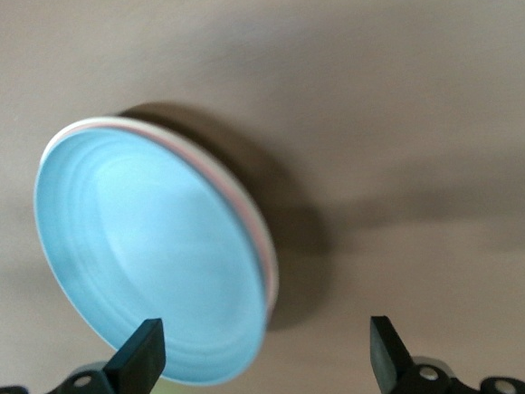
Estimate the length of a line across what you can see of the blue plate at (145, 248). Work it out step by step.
Real span ≈ 19.4 cm
Edges: (50, 140), (259, 349)
Apparent span = sqrt((259 - 50)^2 + (349 - 140)^2) = 296 px
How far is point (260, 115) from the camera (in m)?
0.205
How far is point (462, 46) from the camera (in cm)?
15.6
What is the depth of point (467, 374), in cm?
24.7
